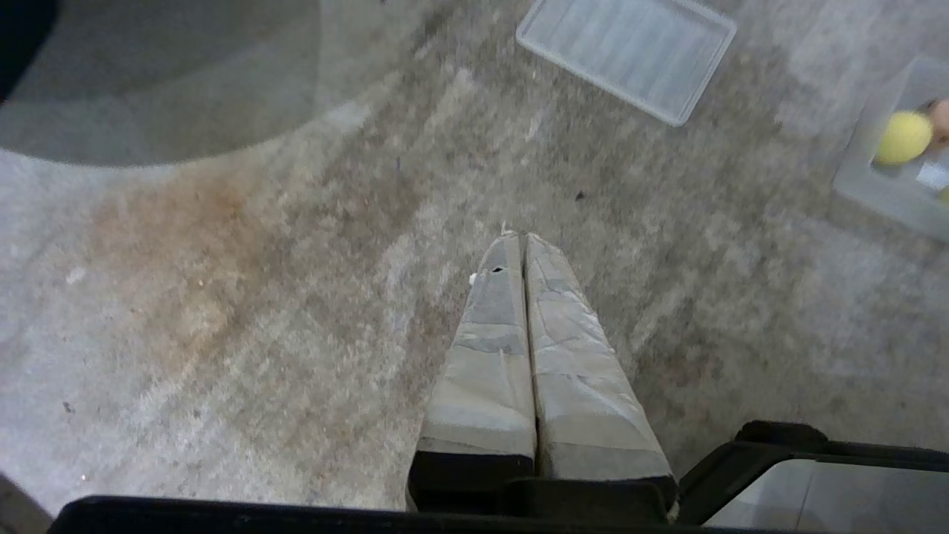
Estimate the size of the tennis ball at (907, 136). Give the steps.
Physical size ≈ 6.4 cm
Edges: (897, 164), (916, 113)
Apparent size = √((916 − 897)² + (164 − 113)²) = 54 px
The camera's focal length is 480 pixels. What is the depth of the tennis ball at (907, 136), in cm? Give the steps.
Distance = focal length × physical size ÷ apparent size = 480 × 6.4 ÷ 54 = 56.9 cm
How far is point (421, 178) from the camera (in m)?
0.65
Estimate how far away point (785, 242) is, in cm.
62.8
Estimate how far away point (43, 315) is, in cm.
62.3
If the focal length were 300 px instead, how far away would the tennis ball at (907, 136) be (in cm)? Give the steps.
Distance = focal length × physical size ÷ apparent size = 300 × 6.4 ÷ 54 = 35.6 cm
